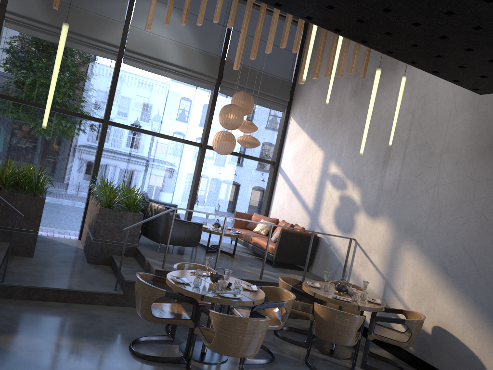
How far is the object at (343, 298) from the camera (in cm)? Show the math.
Edges: (332, 296), (352, 300)
Physical size ≈ 25.7 cm
Apparent size = √((352 − 332)² + (300 − 296)²) = 20 px
Focal length ≈ 430 px
Distance = focal length × physical size ÷ apparent size = 430 × 25.7 ÷ 20 = 552.5 cm
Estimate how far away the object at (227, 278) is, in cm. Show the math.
Edges: (229, 269), (225, 282)
Physical size ≈ 14.5 cm
Apparent size = √((229 − 225)² + (282 − 269)²) = 14 px
Distance = focal length × physical size ÷ apparent size = 430 × 14.5 ÷ 14 = 445.4 cm
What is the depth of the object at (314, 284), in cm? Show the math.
Edges: (307, 283), (320, 286)
Physical size ≈ 17.9 cm
Apparent size = √((320 − 307)² + (286 − 283)²) = 13 px
Distance = focal length × physical size ÷ apparent size = 430 × 17.9 ÷ 13 = 592.1 cm
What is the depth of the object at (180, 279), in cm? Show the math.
Edges: (168, 274), (190, 282)
Physical size ≈ 24.8 cm
Apparent size = √((190 − 168)² + (282 − 274)²) = 23 px
Distance = focal length × physical size ÷ apparent size = 430 × 24.8 ÷ 23 = 463.7 cm
